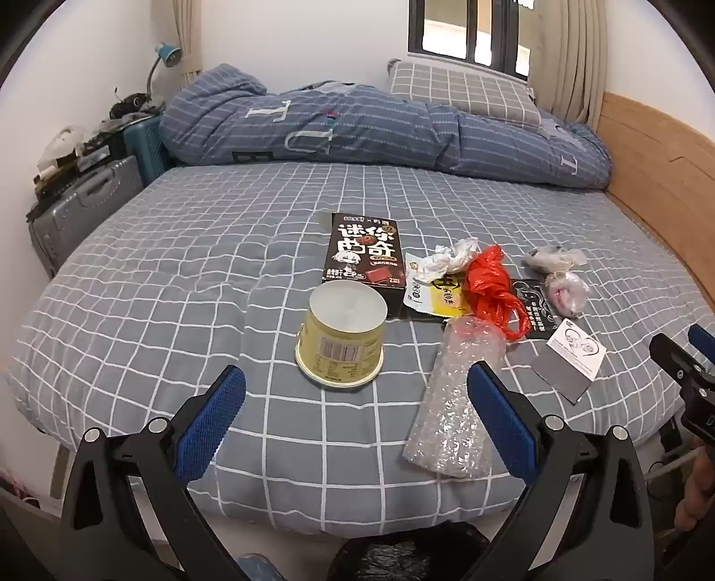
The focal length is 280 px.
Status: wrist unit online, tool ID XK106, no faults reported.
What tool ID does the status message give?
XK106
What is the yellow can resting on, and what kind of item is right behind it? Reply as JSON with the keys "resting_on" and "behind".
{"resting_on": "grey checked bed sheet", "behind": "dark box with white Chinese characters"}
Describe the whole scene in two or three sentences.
A bed with a grey checked sheet fills most of a white-walled room, with a rolled-up blue quilt and a pillow at the far side near a window. Packaging and small bags lie on the sheet, including a yellow can, a dark box, bubble wrap and a red plastic bag. Suitcases with things piled on them stand to the left, and black gripper arms with blue pads are in the foreground.
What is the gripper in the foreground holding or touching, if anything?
Nothing; its jaws are open and empty.
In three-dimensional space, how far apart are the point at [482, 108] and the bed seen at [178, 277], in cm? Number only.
105.7
